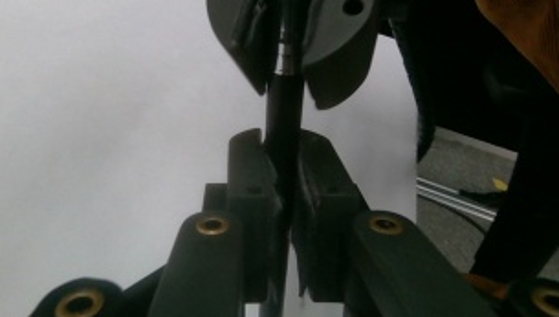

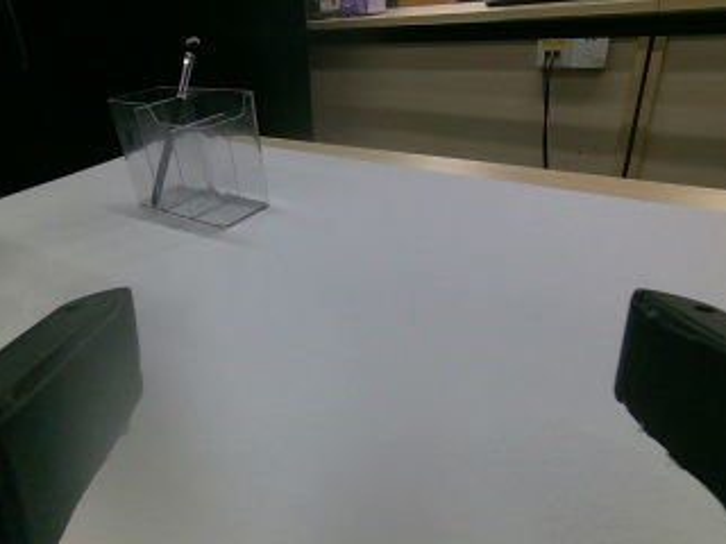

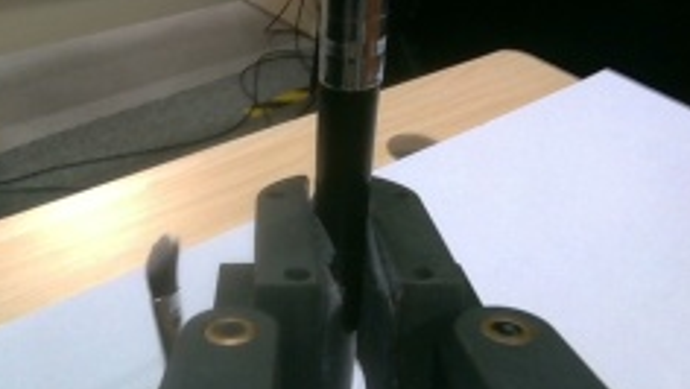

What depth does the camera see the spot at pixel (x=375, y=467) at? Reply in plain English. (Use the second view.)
The depth of the spot at pixel (x=375, y=467) is 7.7 in.
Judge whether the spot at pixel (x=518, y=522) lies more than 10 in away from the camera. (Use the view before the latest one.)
no
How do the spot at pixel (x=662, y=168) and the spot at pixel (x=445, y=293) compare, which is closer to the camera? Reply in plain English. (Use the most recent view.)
Between the spot at pixel (x=445, y=293) and the spot at pixel (x=662, y=168), the nearer to the camera turns out to be the spot at pixel (x=445, y=293).
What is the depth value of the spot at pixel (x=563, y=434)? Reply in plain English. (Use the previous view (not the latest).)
Seen from the camera, the spot at pixel (x=563, y=434) lies at a depth of 8.1 in.
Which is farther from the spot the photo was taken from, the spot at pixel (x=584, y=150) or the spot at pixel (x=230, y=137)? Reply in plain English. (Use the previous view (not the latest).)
When the spot at pixel (x=584, y=150) and the spot at pixel (x=230, y=137) are compared by camera distance, the farther is the spot at pixel (x=584, y=150).
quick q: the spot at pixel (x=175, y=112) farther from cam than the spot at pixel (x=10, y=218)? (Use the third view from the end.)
yes
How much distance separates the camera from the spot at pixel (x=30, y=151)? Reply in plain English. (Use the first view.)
The z-distance from the camera to the spot at pixel (x=30, y=151) is 9.0 in.
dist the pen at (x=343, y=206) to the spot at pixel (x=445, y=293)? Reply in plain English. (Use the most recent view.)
As the crow flies, the pen at (x=343, y=206) to the spot at pixel (x=445, y=293) is 0.7 in.
